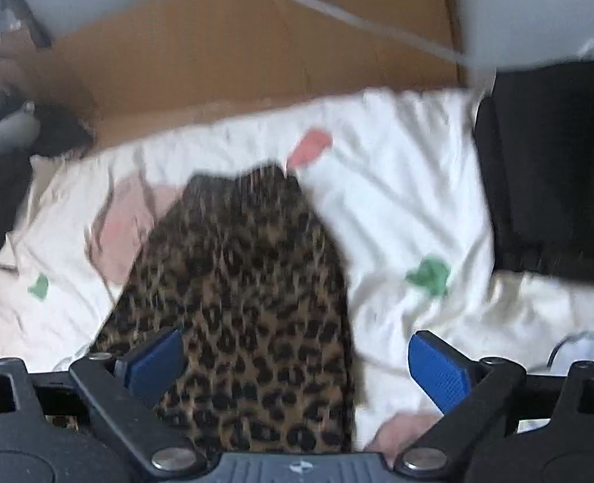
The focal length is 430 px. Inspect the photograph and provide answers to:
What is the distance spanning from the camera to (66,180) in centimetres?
69.3

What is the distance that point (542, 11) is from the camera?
0.422m

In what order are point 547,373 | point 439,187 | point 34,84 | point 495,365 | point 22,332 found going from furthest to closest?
point 34,84 > point 22,332 > point 439,187 > point 547,373 > point 495,365

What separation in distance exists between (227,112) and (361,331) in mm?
466

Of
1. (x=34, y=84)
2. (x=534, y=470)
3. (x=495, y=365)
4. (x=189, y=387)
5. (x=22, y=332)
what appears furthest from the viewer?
(x=34, y=84)

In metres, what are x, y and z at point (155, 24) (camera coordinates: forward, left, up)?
(0.613, 0.237, 0.358)

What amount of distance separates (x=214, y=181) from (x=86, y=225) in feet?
0.815

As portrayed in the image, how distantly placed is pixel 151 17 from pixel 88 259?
40.1 centimetres

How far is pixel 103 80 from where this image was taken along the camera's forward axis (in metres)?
0.757

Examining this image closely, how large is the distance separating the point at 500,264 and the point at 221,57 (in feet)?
1.698

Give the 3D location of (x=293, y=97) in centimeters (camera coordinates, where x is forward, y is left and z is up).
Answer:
(65.6, 0.6, 23.0)

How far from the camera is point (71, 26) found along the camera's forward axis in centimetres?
68.7

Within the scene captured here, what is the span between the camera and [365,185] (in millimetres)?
476

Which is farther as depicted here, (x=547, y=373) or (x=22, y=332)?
(x=22, y=332)

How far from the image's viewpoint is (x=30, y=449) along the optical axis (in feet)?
0.173

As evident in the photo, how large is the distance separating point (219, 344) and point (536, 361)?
28.8cm

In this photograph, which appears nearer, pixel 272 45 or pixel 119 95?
pixel 272 45

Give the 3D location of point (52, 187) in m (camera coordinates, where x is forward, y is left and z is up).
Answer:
(0.686, 0.450, 0.097)

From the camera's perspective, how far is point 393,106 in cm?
51.8

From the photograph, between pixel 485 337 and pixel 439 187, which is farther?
pixel 439 187

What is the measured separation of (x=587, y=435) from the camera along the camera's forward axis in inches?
2.15

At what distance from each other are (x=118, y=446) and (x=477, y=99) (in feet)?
1.846

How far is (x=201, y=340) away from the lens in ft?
1.335
